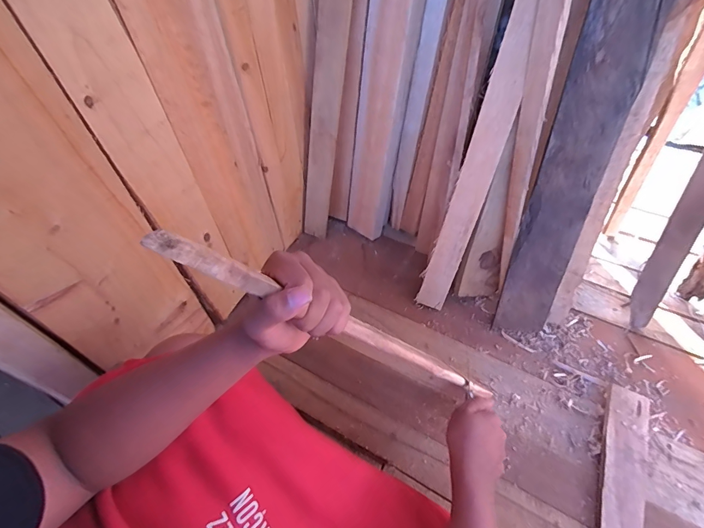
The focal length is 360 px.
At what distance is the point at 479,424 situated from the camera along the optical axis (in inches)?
19.53

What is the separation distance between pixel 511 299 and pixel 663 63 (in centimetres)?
42.3

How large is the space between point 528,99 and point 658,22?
0.544 feet

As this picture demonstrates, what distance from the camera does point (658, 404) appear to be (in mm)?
649

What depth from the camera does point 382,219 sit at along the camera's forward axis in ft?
2.985

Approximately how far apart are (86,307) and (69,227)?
0.394 feet

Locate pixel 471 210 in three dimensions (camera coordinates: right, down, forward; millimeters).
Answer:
(222, -100, 672)

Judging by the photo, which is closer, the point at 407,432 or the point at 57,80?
the point at 57,80

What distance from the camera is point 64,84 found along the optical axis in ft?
1.235

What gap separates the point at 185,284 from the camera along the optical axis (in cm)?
63.0

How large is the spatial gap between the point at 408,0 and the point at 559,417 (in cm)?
77.0

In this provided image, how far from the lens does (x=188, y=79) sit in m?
0.495

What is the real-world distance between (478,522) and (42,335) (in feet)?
1.860

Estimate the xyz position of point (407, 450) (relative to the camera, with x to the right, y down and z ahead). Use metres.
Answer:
(0.093, 0.308, 0.598)

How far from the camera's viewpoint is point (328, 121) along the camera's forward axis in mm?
770

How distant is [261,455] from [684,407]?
0.734 metres

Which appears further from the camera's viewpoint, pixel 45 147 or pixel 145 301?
pixel 145 301

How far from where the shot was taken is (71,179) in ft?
1.374

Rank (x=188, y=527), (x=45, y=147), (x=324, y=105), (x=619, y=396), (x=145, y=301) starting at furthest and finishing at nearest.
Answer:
1. (x=324, y=105)
2. (x=619, y=396)
3. (x=145, y=301)
4. (x=45, y=147)
5. (x=188, y=527)

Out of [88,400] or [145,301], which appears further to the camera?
[145,301]

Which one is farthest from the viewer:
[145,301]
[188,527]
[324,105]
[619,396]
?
[324,105]

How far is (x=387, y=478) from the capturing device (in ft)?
1.501

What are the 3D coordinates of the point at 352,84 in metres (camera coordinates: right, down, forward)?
(0.001, -0.367, 0.737)
